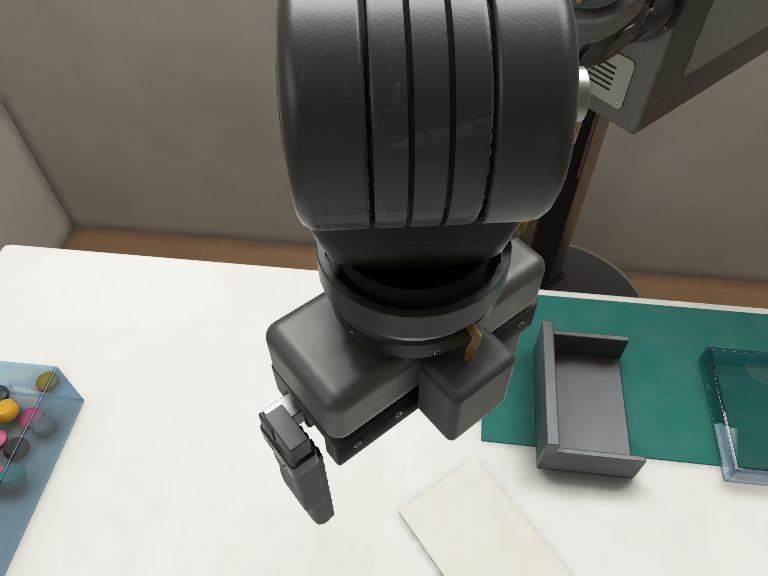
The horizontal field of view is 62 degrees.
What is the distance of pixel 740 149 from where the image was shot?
5.052 feet

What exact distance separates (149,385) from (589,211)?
50.93 inches

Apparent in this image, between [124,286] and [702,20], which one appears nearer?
[702,20]

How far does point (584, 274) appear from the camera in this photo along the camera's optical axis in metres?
1.60

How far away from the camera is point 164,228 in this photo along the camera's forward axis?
6.655 ft

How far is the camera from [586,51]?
0.68 metres

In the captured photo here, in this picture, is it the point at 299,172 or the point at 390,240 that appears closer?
the point at 299,172

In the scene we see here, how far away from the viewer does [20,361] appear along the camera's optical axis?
2.998 ft

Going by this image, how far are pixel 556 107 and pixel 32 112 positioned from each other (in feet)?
6.23

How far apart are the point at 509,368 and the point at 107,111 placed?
5.608ft

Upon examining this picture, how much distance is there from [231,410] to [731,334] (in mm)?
720

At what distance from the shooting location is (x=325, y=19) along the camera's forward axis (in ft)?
0.48

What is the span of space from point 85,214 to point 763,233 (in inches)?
79.03

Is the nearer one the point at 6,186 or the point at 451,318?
the point at 451,318

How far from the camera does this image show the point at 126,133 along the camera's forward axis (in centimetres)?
173.3

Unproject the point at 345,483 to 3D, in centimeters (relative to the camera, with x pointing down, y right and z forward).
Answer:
(24.5, -4.8, 79.7)

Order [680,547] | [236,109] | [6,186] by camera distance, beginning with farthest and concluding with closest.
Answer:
[6,186]
[236,109]
[680,547]

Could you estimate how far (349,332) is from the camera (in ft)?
0.77

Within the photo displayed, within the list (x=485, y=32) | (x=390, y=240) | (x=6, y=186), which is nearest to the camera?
(x=485, y=32)

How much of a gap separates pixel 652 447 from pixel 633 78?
47.0 cm

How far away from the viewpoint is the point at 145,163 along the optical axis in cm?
181.3

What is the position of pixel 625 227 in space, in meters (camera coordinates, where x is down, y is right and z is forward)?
(-0.170, 0.678, 1.787)

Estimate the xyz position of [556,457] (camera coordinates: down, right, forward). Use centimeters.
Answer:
(20.5, 20.9, 77.1)
